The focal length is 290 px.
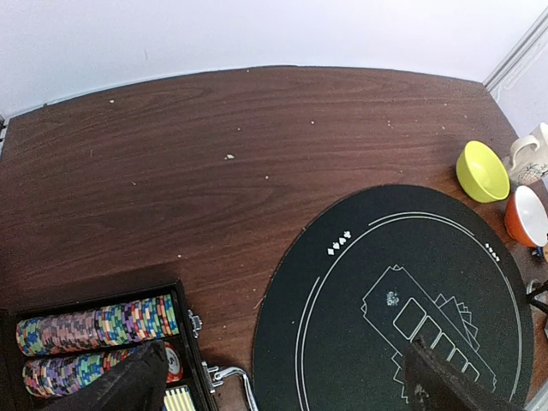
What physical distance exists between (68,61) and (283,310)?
46.8 centimetres

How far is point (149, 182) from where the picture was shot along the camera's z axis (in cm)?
32.5

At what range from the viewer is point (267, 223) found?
0.336 meters

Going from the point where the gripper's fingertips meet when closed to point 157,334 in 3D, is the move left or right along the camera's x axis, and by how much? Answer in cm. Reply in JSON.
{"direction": "left", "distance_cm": 11.4}

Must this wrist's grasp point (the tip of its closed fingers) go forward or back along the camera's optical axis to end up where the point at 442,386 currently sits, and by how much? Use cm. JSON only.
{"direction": "back", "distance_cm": 3.1}

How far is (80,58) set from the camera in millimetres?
318

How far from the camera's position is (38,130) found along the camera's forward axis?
12.54 inches

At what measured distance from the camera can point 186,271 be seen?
11.63 inches

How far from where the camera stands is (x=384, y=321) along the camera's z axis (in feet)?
1.028

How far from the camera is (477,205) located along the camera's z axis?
42.3cm

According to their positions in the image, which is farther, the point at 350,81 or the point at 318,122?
the point at 350,81

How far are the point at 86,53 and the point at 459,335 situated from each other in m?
0.674

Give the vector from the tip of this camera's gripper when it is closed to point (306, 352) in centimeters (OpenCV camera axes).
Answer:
(2.5, 9.5, 19.0)

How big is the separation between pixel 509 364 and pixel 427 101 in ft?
1.676

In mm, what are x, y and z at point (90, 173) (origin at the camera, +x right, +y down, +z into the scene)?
(-248, -53, 313)

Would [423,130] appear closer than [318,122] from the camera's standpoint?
No

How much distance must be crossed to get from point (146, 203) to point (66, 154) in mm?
155

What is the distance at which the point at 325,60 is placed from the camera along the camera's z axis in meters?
0.480

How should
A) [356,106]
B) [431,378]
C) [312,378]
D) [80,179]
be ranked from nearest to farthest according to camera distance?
1. [431,378]
2. [312,378]
3. [80,179]
4. [356,106]

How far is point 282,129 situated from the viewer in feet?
1.298

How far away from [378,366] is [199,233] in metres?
0.259

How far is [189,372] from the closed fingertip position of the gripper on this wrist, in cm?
19.5

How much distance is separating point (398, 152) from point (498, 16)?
46.5cm

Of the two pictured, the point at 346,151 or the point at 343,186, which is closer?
the point at 343,186

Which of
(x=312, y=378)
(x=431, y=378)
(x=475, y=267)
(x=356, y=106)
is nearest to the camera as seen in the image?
(x=431, y=378)

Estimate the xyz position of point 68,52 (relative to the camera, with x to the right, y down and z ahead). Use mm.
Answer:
(-316, -239, 299)

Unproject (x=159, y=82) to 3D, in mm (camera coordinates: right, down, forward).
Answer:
(-192, -206, 391)
